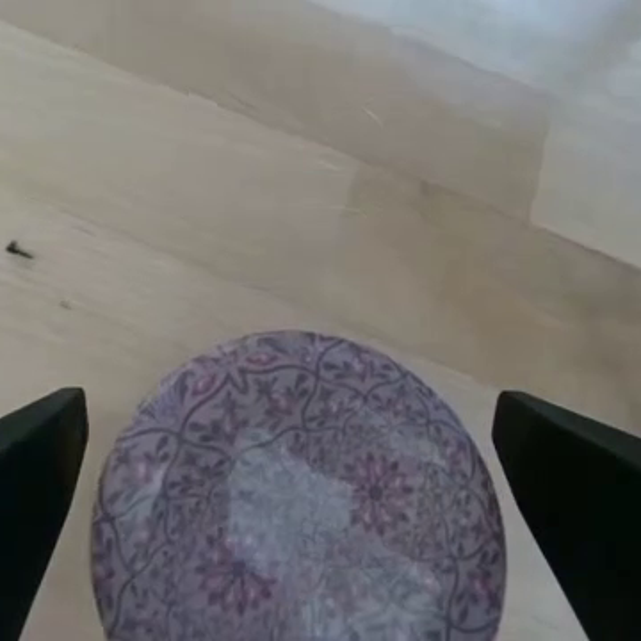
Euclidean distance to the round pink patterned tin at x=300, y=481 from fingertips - 0.025m
